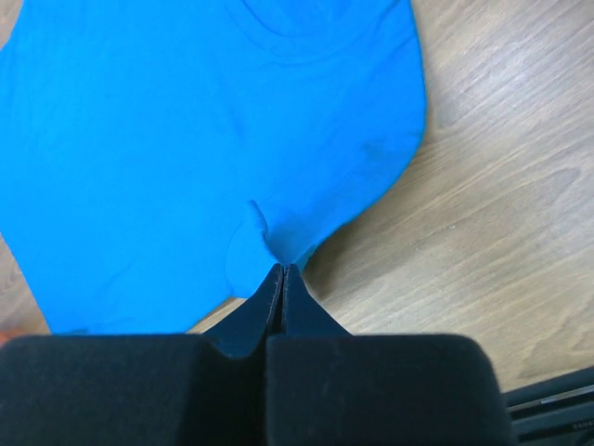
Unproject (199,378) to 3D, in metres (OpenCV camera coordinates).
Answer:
(-0.011, 0.017, 0.039)

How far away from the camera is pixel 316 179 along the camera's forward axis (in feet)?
0.995

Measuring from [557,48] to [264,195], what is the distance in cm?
23.2

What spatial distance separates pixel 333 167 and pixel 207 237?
0.499 feet

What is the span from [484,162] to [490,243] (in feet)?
0.187

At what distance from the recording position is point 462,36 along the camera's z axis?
24.0cm

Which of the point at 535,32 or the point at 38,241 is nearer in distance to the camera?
the point at 535,32

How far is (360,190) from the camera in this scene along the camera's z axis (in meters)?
0.282

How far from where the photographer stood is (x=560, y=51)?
0.715ft

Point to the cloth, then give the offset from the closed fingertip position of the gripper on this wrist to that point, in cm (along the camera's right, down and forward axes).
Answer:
[279, 237], offset (-1.1, -0.9, 16.3)

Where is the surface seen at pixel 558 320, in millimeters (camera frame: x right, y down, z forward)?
(174, 64, 242)

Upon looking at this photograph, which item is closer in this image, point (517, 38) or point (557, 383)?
point (517, 38)

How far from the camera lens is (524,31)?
0.224 metres

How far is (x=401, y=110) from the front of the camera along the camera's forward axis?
26.3cm

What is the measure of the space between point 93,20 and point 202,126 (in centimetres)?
19.1

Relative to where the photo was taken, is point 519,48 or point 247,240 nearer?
point 519,48

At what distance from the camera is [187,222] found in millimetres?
376

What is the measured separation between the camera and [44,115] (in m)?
0.459
